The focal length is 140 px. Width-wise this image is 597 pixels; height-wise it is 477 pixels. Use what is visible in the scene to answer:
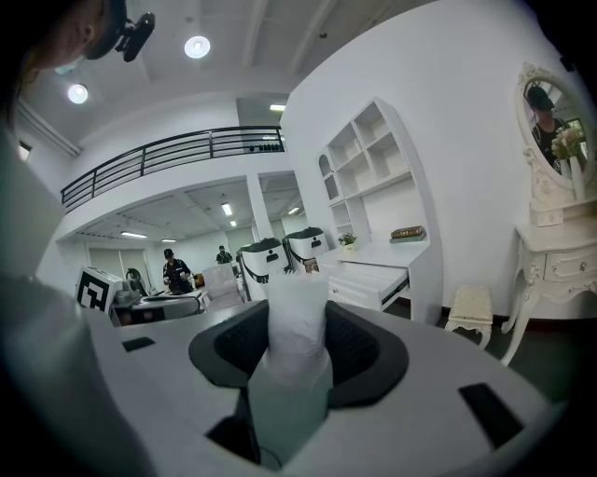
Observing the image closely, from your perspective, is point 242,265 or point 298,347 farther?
point 242,265

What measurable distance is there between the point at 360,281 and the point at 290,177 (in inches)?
126.30

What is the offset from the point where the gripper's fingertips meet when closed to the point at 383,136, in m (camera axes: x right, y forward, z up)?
(0.634, 0.715, 0.787)

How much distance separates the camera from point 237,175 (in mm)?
2392

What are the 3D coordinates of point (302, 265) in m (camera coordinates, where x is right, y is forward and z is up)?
(0.054, 1.902, -0.400)

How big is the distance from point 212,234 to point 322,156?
18.566 ft

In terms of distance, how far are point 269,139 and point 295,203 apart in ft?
8.135

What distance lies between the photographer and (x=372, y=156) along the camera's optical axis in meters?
1.008

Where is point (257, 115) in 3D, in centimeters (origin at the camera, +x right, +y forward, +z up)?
(-113.5, 315.4, 334.2)

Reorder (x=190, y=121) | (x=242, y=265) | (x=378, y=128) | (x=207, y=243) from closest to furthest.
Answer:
(x=378, y=128) → (x=242, y=265) → (x=190, y=121) → (x=207, y=243)

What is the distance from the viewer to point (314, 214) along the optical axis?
8.207ft

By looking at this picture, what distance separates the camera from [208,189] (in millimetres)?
2893

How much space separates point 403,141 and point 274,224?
15.934ft

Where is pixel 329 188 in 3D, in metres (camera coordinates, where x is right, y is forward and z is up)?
(0.354, 1.548, 0.540)

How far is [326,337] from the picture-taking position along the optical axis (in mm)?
87

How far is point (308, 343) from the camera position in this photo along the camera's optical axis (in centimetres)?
8.2

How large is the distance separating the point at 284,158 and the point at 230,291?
105.45 inches

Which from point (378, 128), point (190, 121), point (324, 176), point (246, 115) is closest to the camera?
point (378, 128)

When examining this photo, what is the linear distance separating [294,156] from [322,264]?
2.260m

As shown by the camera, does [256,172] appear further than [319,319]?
Yes

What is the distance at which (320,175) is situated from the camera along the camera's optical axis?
1630 millimetres

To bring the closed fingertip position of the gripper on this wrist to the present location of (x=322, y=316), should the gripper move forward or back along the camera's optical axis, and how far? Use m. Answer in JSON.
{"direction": "back", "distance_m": 0.019}

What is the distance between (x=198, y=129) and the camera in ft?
7.585

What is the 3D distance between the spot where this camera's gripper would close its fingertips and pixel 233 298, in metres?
1.965

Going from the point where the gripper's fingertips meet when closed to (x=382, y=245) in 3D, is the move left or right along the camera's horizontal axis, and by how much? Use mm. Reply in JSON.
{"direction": "right", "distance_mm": 736}

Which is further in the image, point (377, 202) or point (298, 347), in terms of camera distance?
point (377, 202)

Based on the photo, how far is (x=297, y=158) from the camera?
8.341ft
